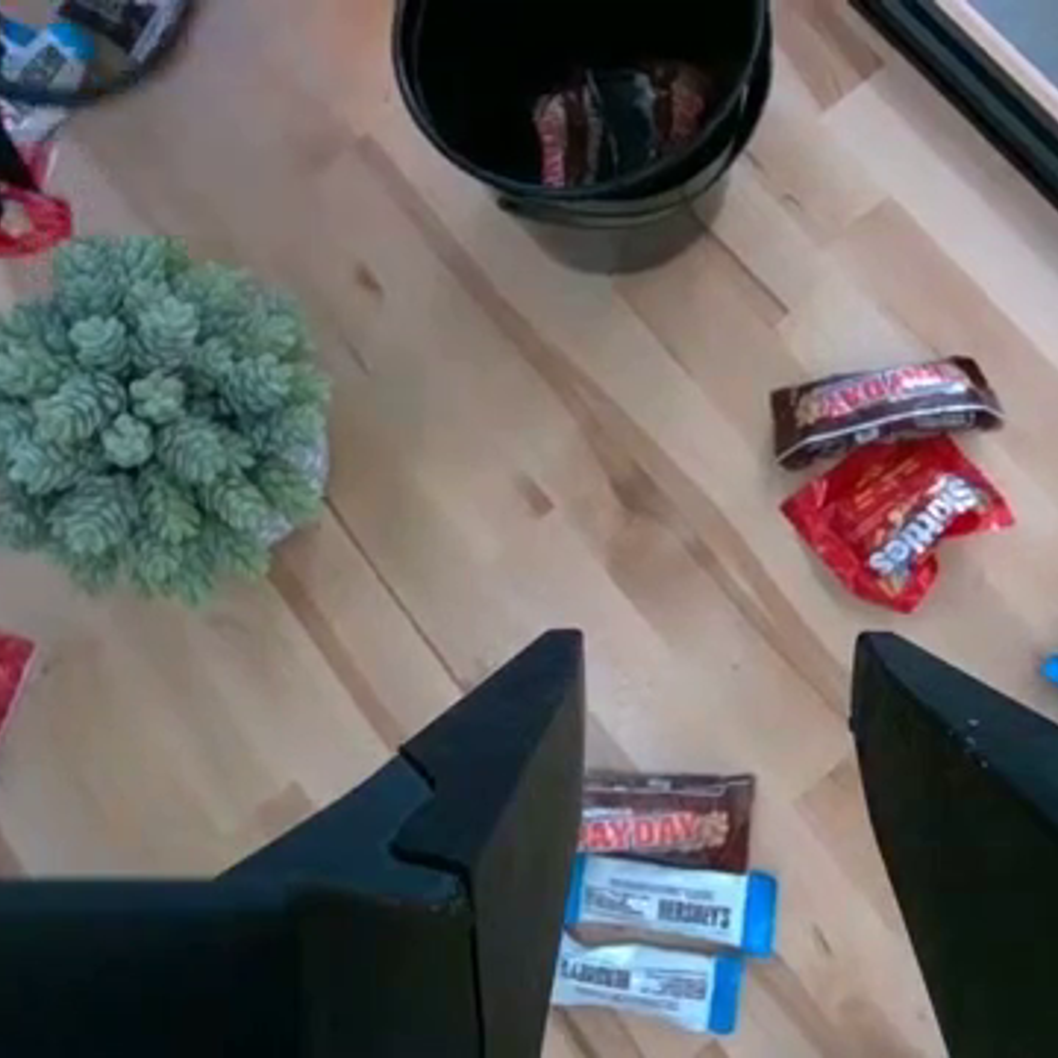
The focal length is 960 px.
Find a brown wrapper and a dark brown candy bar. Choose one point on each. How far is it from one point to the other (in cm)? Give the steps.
Brown wrapper: at (653, 818), depth: about 40.0 cm
Dark brown candy bar: at (839, 412), depth: about 42.2 cm
Offset across the image: about 19.1 cm
Depth offset = 42.2 - 40.0 = 2.2 cm
Straight-line distance = sqrt(offset across the image^2 + depth offset^2) = sqrt(19.1^2 + 2.2^2) = 19.2 cm
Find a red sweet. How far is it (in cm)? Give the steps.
Position in the image: (903, 498)
Edge pixels: (833, 568), (963, 454)
Apparent span = sqrt((963 - 833)^2 + (568 - 454)^2) = 173 px
Actual span: about 7.8 cm
Distance = focal length * actual span / apparent span = 960 * 7.8 / 173 = 43.3 cm
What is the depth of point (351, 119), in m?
0.500
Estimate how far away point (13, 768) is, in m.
0.464
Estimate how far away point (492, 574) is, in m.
0.452
